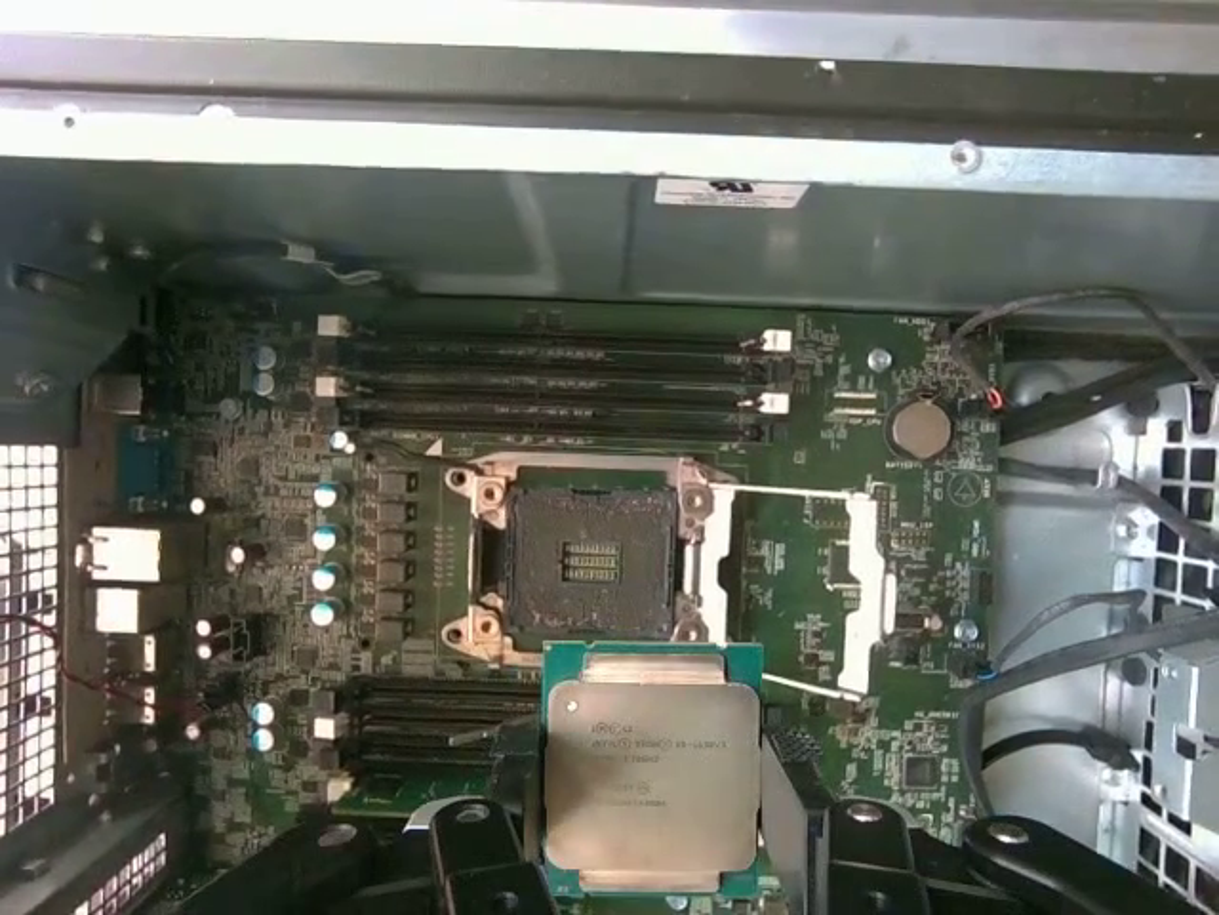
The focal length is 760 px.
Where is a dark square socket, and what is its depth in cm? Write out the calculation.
Position in the image: (587, 561)
Edge pixels: (507, 561), (675, 564)
Apparent span = √((675 − 507)² + (564 − 561)²) = 168 px
Physical span ≈ 5.9 cm
Distance from the camera = focal length × physical span / apparent span = 760 × 5.9 / 168 = 26.7 cm
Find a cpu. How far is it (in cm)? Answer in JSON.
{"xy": [652, 772], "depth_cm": 14.5}
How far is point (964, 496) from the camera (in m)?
0.268
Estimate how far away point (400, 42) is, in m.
0.115
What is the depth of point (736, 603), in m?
0.268
